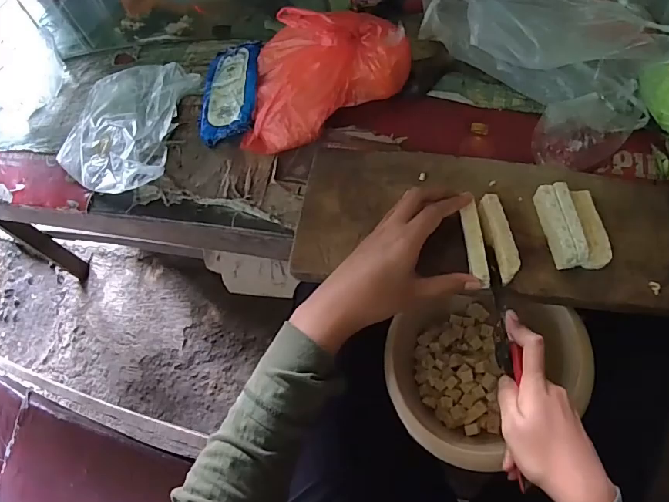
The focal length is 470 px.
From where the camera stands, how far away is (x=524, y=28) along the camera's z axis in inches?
18.12

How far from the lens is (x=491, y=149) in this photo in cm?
53.0

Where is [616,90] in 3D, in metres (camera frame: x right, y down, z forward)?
(0.343, -0.220, 0.502)

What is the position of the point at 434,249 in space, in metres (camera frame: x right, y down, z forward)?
(0.095, -0.002, 0.445)

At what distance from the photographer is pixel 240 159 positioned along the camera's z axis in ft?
1.901

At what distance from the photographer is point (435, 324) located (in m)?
0.563

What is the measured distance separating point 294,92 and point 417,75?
6.46 inches

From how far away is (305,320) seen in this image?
1.302ft

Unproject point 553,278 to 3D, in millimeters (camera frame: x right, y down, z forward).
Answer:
(209, 24, 419)

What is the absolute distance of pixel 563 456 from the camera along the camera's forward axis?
0.983ft

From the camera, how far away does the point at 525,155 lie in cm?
52.1

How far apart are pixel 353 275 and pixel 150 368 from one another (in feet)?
3.380

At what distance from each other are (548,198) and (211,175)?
1.294ft

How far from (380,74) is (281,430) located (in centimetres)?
38.7

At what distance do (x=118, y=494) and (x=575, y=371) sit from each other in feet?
2.477

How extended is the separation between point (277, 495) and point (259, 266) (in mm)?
693

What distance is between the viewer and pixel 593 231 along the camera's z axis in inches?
16.56

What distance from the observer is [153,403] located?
3.925ft
